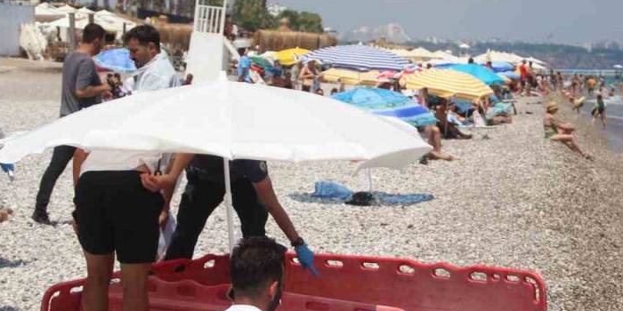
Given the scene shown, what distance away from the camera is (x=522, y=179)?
16007mm

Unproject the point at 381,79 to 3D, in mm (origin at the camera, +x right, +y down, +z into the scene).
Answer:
(2031, -2210, 28115)

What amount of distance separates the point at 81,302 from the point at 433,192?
29.3 feet

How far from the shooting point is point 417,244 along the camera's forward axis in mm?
9407

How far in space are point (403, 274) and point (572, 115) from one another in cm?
3738

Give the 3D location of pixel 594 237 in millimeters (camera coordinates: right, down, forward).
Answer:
(3484, 1012, 11856)

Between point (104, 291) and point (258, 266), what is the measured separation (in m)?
1.92

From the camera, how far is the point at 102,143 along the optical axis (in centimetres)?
441

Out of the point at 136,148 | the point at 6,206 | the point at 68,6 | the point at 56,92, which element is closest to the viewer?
the point at 136,148

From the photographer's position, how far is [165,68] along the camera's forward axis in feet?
21.9

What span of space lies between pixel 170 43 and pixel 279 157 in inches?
1778

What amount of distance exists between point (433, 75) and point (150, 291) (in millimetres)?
18337

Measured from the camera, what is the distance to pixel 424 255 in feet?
29.2

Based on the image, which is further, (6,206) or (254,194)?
(6,206)

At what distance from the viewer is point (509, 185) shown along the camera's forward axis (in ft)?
49.5

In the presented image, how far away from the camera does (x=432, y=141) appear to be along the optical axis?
17619mm

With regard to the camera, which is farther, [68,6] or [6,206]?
[68,6]

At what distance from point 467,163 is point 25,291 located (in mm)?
12446

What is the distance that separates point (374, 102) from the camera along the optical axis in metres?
16.7

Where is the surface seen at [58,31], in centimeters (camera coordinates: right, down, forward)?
(-1206, -591, 4629)

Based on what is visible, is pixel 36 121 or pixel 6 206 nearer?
pixel 6 206

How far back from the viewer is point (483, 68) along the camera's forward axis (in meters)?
30.8

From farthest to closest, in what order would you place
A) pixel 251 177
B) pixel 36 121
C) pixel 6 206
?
pixel 36 121
pixel 6 206
pixel 251 177
